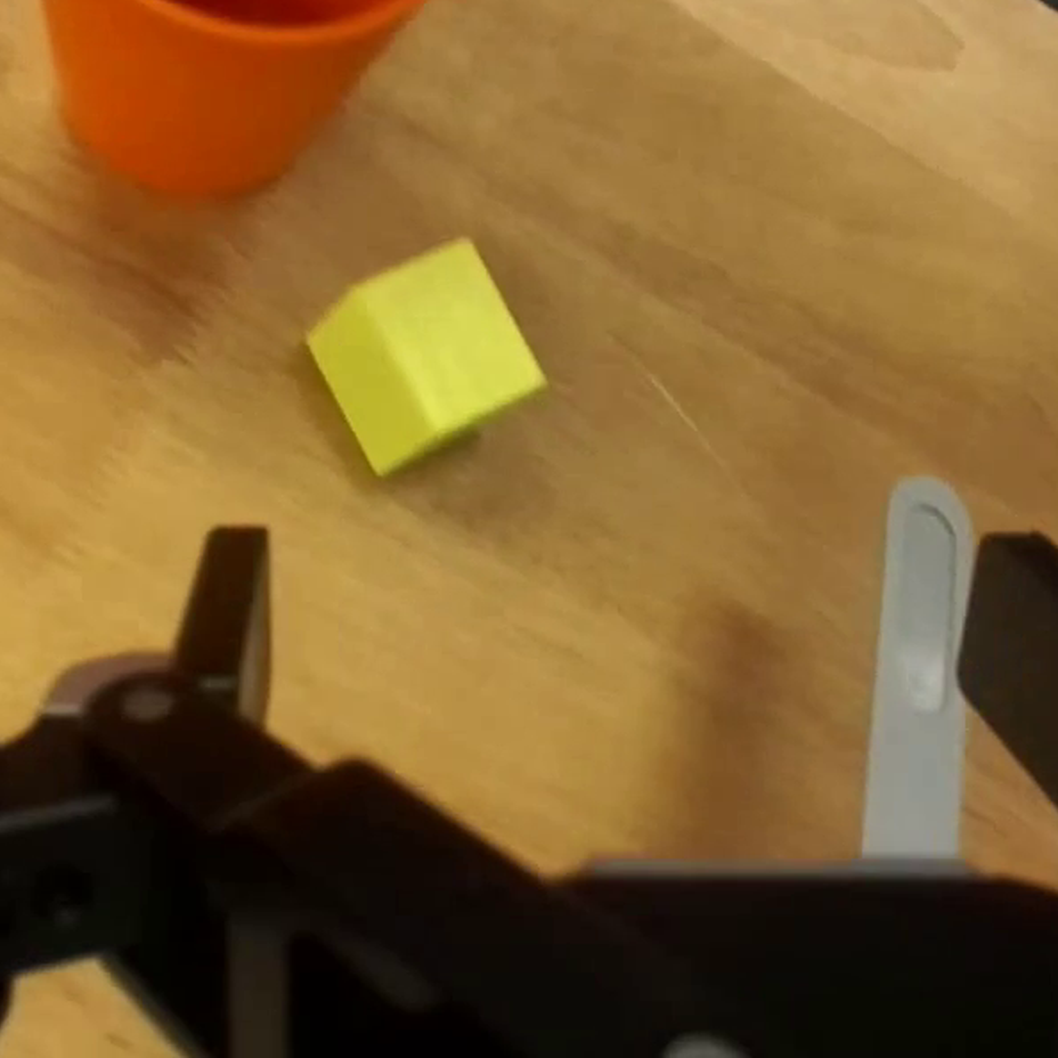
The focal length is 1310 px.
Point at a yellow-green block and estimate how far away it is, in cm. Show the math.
Pixel: (417, 342)
Endpoints: (337, 398), (507, 308)
Apparent size = √((507 − 337)² + (398 − 308)²) = 192 px
Physical size ≈ 4.0 cm
Distance = focal length × physical size / apparent size = 1310 × 4.0 / 192 = 27.3 cm
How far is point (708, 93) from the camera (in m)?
0.332
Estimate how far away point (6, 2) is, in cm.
28.5
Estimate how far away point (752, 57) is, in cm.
33.9
